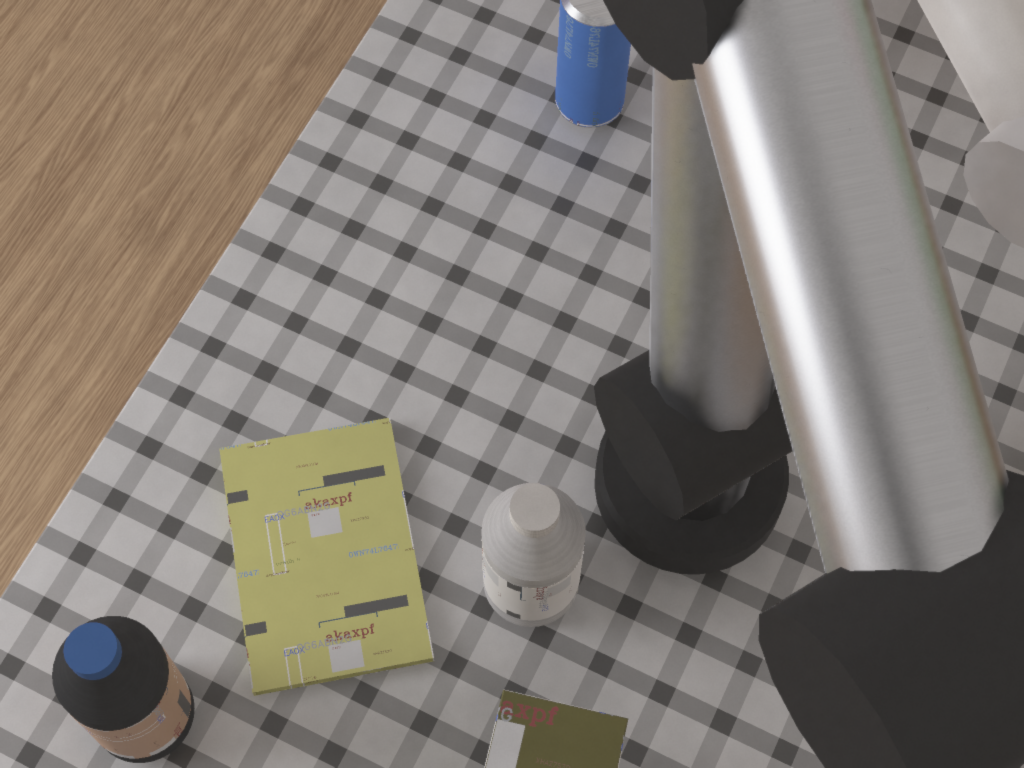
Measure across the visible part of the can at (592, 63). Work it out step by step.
Physical size: about 5.2 cm
Edge pixels: (557, 62), (628, 65)
Apparent size = sqrt((628 - 557)^2 + (65 - 62)^2) = 71 px
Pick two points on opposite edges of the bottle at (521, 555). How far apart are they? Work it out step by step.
Physical size: about 6.1 cm
Edge pixels: (482, 555), (582, 555)
Apparent size = 582 - 482 = 100 px
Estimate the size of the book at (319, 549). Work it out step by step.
Physical size: about 17.5 cm
Edge pixels: (299, 434), (343, 678)
Apparent size = sqrt((343 - 299)^2 + (678 - 434)^2) = 248 px
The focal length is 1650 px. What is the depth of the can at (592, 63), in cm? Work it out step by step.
Depth = focal length * physical size / apparent size = 1650 * 5.2 / 71 = 120.8 cm
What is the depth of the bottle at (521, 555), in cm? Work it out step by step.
Depth = focal length * physical size / apparent size = 1650 * 6.1 / 100 = 100.7 cm
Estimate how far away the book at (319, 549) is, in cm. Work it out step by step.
Depth = focal length * physical size / apparent size = 1650 * 17.5 / 248 = 116.4 cm
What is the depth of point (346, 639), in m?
1.082
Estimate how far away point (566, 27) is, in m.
1.161
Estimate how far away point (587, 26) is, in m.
1.143
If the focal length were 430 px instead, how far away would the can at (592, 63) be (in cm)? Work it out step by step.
Depth = focal length * physical size / apparent size = 430 * 5.2 / 71 = 31.5 cm
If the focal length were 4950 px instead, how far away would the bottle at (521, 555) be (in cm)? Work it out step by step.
Depth = focal length * physical size / apparent size = 4950 * 6.1 / 100 = 301.9 cm
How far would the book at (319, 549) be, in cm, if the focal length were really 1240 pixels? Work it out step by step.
Depth = focal length * physical size / apparent size = 1240 * 17.5 / 248 = 87.5 cm
